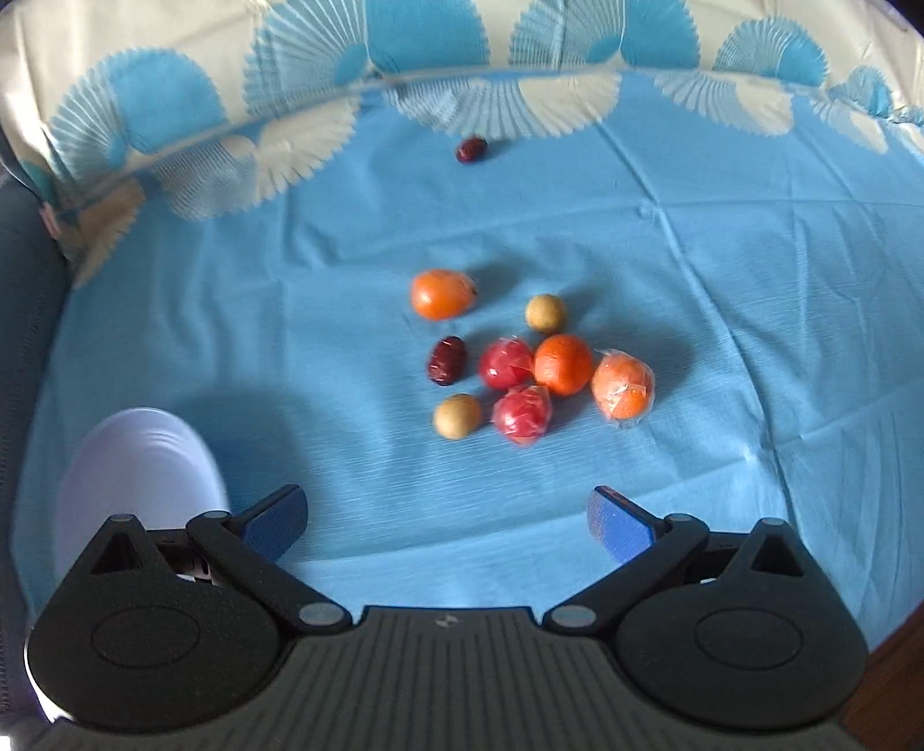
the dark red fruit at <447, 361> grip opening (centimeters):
2.2
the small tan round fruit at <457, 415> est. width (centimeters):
2.9
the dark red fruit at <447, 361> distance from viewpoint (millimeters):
261
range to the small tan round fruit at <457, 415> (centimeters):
24.4
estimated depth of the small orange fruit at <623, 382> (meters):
0.224
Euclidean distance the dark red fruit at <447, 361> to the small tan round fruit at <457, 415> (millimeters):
36
